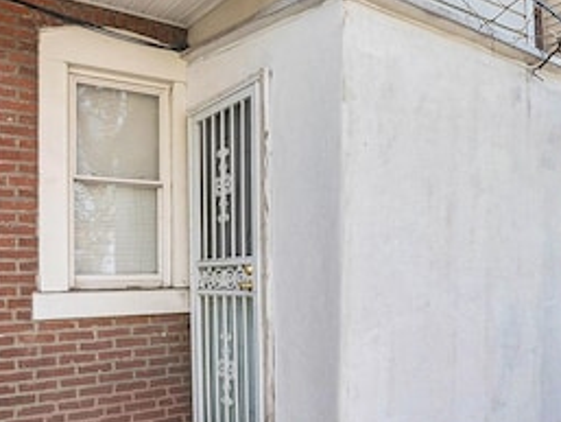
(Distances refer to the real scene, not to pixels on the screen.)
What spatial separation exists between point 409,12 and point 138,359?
8.91ft

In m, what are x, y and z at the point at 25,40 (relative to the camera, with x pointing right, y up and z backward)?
(-1.50, 0.99, -4.11)

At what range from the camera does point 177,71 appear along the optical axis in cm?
454

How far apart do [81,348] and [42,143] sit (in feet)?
4.19

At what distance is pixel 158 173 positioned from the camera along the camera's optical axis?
446 centimetres

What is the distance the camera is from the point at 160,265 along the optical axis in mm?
4394

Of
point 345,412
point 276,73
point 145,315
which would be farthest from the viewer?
point 145,315

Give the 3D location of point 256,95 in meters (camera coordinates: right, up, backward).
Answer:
(-0.12, 0.64, -3.72)

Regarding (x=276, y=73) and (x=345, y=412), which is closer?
(x=345, y=412)

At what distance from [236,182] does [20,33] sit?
155cm

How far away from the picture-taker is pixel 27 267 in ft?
13.0

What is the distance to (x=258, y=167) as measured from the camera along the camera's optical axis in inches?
143

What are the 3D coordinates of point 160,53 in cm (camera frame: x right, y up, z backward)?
(-78, 103, -450)

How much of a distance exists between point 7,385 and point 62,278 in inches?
27.7

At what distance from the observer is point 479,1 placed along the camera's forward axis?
4.64 m

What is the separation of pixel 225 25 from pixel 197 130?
69 cm

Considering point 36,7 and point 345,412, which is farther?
point 36,7

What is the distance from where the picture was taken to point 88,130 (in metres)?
4.30

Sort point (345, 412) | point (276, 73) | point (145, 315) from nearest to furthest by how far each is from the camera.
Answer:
1. point (345, 412)
2. point (276, 73)
3. point (145, 315)

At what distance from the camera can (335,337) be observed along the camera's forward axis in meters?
3.06

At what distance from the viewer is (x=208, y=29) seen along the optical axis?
442 cm

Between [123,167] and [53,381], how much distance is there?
1.44m
